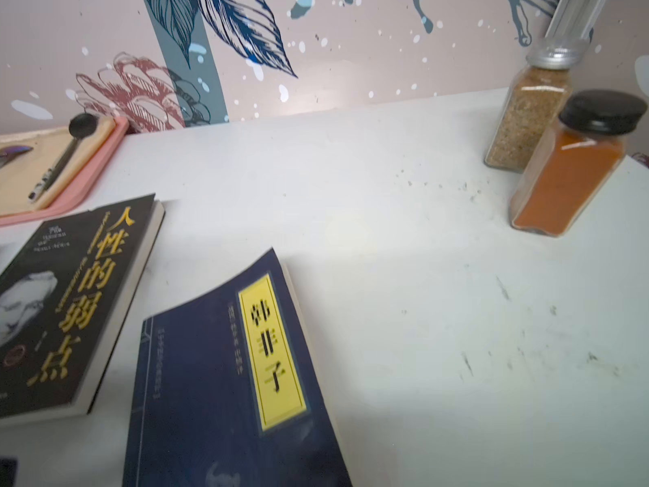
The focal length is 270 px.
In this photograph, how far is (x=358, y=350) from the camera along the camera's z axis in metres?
0.178

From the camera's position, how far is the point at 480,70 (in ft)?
1.504

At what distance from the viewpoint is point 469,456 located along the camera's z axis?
164 millimetres

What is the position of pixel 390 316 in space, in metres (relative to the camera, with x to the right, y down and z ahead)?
(0.043, 0.045, 0.187)

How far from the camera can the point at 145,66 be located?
401 millimetres

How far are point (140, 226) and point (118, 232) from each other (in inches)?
0.93

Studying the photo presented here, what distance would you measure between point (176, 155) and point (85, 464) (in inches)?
13.72

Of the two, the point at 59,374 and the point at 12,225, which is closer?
the point at 59,374

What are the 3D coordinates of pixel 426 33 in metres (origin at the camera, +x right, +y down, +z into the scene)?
(0.148, -0.290, 0.424)

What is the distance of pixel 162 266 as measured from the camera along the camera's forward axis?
0.747 feet

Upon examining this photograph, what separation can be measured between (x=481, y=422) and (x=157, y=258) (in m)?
0.267

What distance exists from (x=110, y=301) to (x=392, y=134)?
35.1 centimetres

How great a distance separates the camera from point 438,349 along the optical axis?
0.595ft

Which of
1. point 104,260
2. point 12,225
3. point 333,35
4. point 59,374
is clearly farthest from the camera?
point 333,35

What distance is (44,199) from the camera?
0.987ft

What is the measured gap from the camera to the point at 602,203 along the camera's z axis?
0.733 ft

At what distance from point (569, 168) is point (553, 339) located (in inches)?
3.98

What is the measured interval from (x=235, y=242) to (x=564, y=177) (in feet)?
0.801

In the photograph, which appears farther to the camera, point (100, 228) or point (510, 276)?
point (100, 228)

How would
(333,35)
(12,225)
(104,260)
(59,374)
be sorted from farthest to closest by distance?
(333,35)
(12,225)
(104,260)
(59,374)

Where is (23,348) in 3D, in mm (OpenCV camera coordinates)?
(-221, 72, 176)

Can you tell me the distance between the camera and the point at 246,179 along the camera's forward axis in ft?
1.034

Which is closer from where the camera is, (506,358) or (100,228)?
(506,358)
